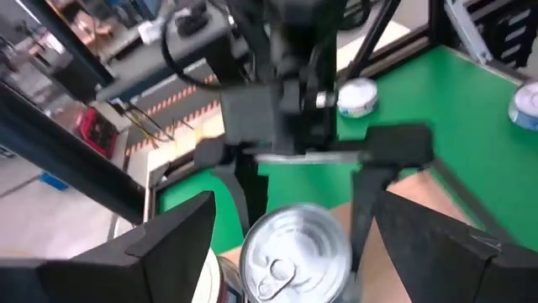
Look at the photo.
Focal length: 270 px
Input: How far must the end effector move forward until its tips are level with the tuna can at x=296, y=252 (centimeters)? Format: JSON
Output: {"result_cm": 6.5}
